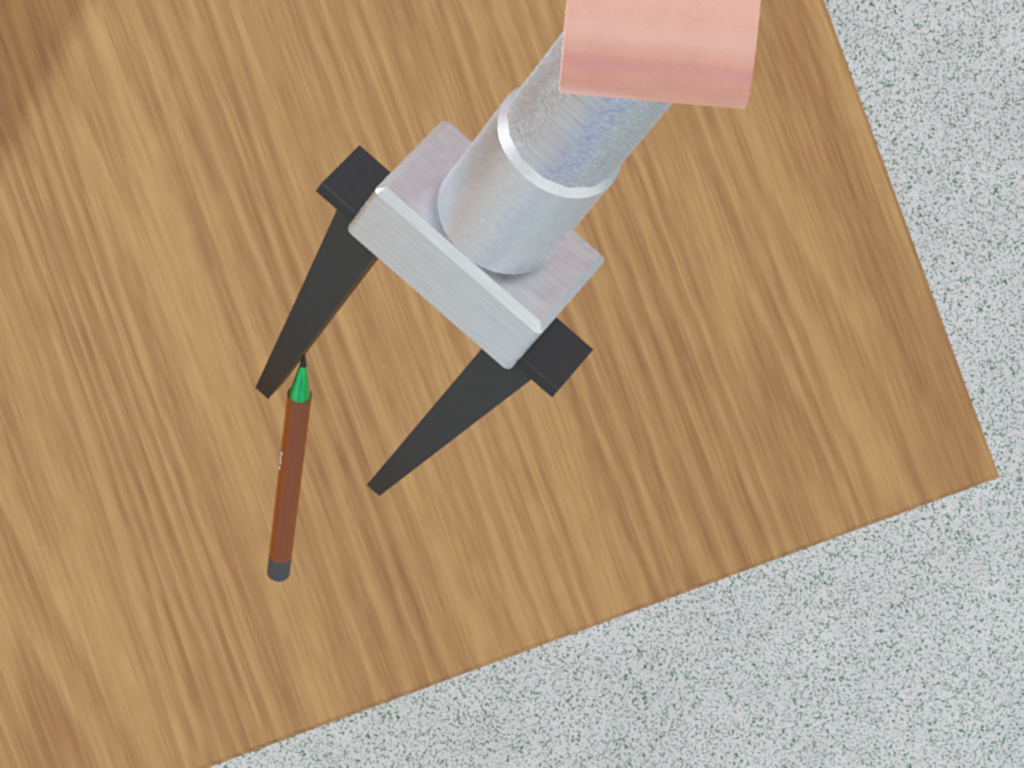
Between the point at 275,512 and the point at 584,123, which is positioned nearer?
the point at 584,123

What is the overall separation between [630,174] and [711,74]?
1.269 ft

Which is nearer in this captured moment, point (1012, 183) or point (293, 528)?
point (293, 528)

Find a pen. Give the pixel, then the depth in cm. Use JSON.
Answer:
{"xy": [289, 475], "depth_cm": 123.0}

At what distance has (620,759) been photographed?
7.156 ft

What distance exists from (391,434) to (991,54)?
0.95 meters

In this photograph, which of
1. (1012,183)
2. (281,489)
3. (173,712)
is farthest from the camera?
(1012,183)

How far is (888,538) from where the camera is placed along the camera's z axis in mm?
2184

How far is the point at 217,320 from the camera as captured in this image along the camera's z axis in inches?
53.11

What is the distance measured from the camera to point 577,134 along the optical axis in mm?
1004

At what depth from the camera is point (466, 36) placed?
4.433 ft

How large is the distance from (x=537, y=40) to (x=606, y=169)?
0.34m

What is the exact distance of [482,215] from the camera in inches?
41.30

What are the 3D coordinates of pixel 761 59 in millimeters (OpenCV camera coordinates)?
(104, -136, 1351)

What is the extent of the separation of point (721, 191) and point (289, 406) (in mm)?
243

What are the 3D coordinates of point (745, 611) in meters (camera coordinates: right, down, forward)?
(0.158, 0.154, 2.183)

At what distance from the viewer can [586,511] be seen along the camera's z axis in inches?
53.07

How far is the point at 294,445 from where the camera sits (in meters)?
1.22
